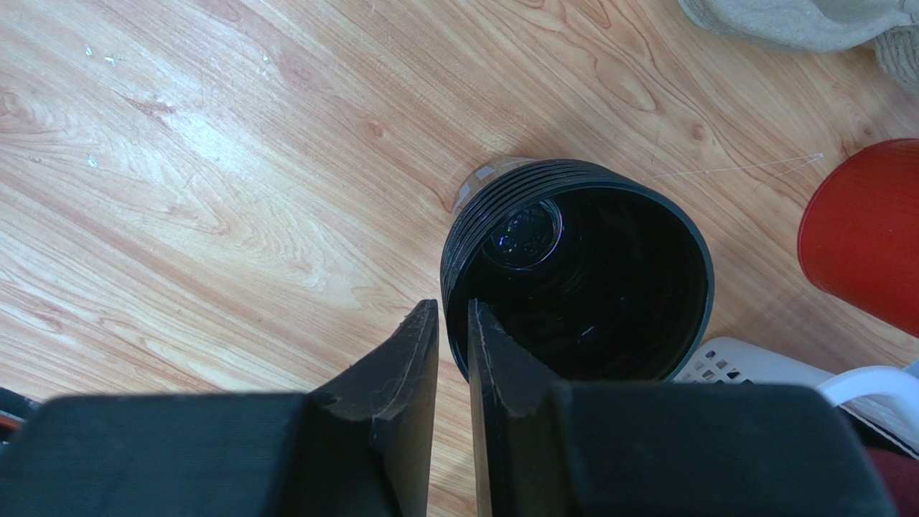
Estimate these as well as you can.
Input: Check whether the white basket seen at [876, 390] lies right of the TCP. Write 1 for yes and 0 for no.
Output: 1
Input: Is the gap between the fingertips and the black coffee cup smaller than 150 mm? Write 1 for yes and 0 for no.
Output: 1
